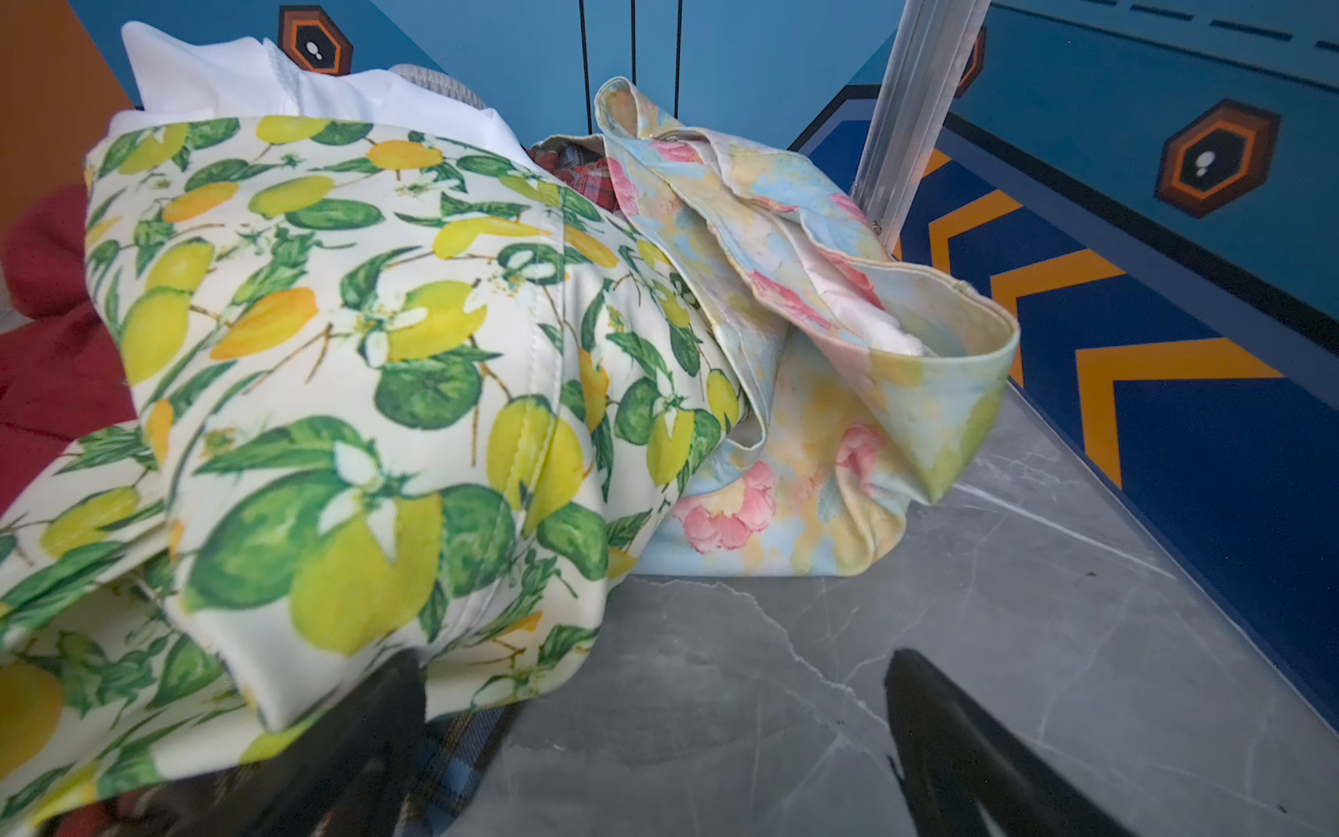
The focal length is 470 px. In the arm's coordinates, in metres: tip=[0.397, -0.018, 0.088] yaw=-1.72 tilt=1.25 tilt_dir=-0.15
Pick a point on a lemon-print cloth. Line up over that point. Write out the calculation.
Lemon-print cloth: at (434, 385)
Going straight down, the gripper lands at: (647, 762)
Offset right in the image ≈ -0.043 m
Offset up in the image ≈ 0.039 m
Image right, in the arm's axes = (cos(yaw), sin(yaw)) = (cos(-1.72), sin(-1.72)) = (-0.149, -0.989)
Image up, in the arm's axes = (-sin(yaw), cos(yaw)) = (0.989, -0.149)
Move = offset right × image right + offset up × image up = -0.043 × (-0.149, -0.989) + 0.039 × (0.989, -0.149) = (0.045, 0.037) m
Goal = tip + move = (0.397, -0.018) + (0.045, 0.037) = (0.442, 0.019) m
Length of the move = √(0.045² + 0.037²) = 0.058 m
Lined up already (within 0.02 m)? 0.058 ≥ 0.02, so no
